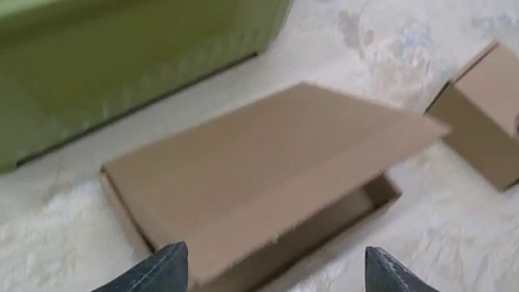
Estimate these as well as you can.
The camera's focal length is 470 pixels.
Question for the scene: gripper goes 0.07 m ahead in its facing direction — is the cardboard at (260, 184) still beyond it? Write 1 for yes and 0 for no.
1
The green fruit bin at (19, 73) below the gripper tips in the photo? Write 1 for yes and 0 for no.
0
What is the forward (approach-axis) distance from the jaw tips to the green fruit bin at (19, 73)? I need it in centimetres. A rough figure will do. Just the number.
14
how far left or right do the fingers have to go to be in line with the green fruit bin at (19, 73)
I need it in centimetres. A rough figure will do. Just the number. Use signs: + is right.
-15
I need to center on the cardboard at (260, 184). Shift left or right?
left
